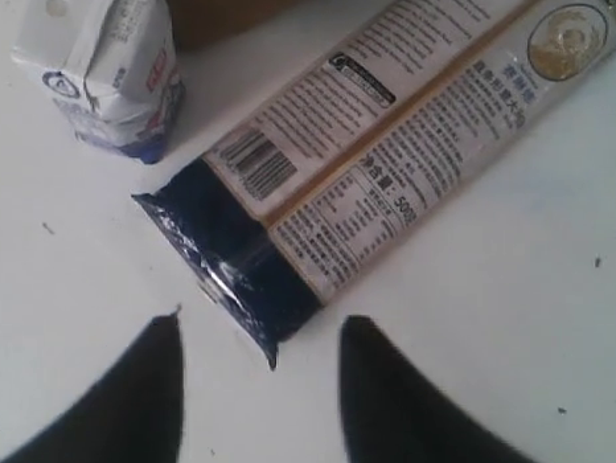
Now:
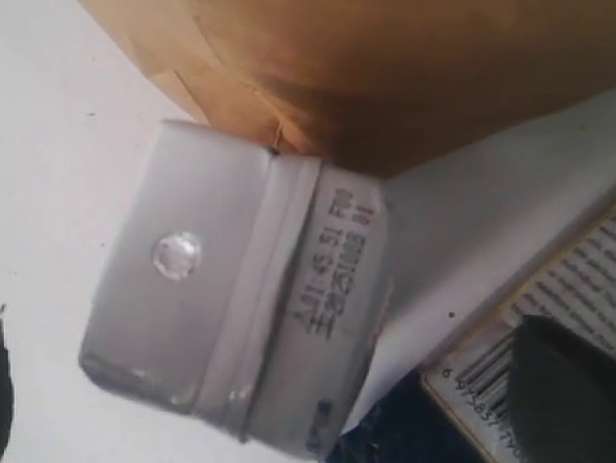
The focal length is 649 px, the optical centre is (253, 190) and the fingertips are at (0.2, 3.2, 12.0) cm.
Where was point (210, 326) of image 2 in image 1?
[72, 36]
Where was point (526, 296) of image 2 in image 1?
[263, 113]
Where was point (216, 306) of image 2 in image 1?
[75, 28]
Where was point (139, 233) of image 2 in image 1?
out of view
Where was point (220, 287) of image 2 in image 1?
[77, 20]
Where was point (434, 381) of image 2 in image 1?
[208, 156]
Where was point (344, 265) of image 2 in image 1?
[134, 13]
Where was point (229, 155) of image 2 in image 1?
out of view
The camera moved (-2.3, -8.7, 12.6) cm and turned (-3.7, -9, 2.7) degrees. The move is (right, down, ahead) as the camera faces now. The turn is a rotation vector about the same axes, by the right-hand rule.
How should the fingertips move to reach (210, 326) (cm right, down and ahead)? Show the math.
Match in image 1: (72, 36)
Lens distortion: small
Without the rotation = (72, 36) rotated by (3.7, 9, -2.7) degrees = (168, 3)
Parallax in y = 3 - 326 = -323 px
Pixels from centre = 3 - 190 = -187 px
Depth = (focal length * move down - pixels from centre * move ahead) / parallax = (649 * (-8.7) - (-187) * 12.6) / (-323) = (-5646.3 - (-2356.2)) / (-323) = -3290.1 / (-323) = 10.2 cm
Right of the camera = (x - centre x) * depth / focal length = (210 - 253) * 10.2 / 649 = -0.7 cm
Down from the camera = (y - centre y) * depth / focal length = (326 - 190) * 10.2 / 649 = 2.1 cm
From the fingertips = (right, down, depth) - fingertips = (-0.7, 2.1, 10.2) - (0.2, 3.2, 12.0) = (-0.9, -1.1, -1.8) cm
Would the fingertips close on that exact spot? maybe
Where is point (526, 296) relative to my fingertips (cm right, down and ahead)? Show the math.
Match in image 1: (263, 113)
Lens distortion: small
Without the rotation = (263, 113) rotated by (3.7, 9, -2.7) degrees = (362, 66)
Parallax in y = 66 - 296 = -230 px
Pixels from centre = 66 - 190 = -124 px
Depth = (focal length * move down - pixels from centre * move ahead) / parallax = (649 * (-8.7) - (-124) * 12.6) / (-230) = (-5646.3 - (-1562.4)) / (-230) = -4083.9 / (-230) = 17.8 cm
Right of the camera = (x - centre x) * depth / focal length = (526 - 253) * 17.8 / 649 = 7.5 cm
Down from the camera = (y - centre y) * depth / focal length = (296 - 190) * 17.8 / 649 = 2.9 cm
From the fingertips = (right, down, depth) - fingertips = (7.5, 2.9, 17.8) - (0.2, 3.2, 12.0) = (7.3, -0.3, 5.8) cm
Would the fingertips close on that exact spot? no
